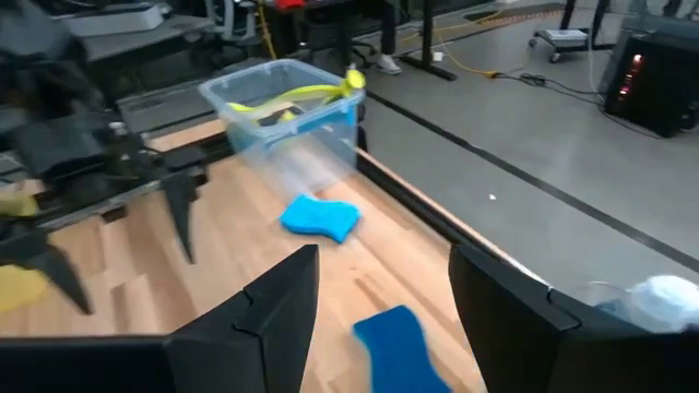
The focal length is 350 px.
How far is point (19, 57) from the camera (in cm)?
24.2
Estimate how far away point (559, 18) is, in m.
4.054
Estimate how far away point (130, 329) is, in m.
0.409
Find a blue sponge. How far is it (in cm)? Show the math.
Position in the image: (389, 332)
Edge pixels: (371, 370), (426, 347)
Apparent size = √((426 − 371)² + (370 − 347)²) = 60 px
Physical size ≈ 5.8 cm
Distance = focal length × physical size / apparent size = 350 × 5.8 / 60 = 33.8 cm
